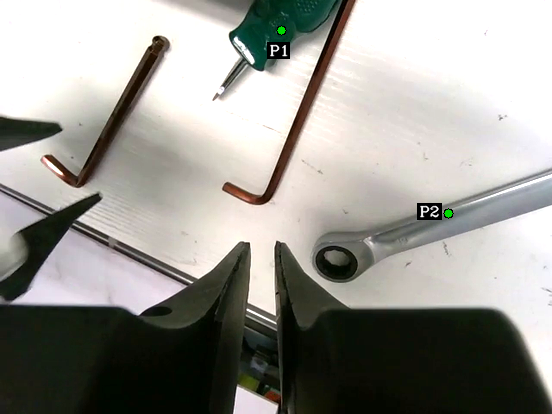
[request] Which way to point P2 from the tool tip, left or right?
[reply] Right.
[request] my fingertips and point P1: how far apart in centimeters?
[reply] 10.1 cm.
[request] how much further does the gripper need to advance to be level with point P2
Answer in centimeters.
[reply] 4.2 cm.
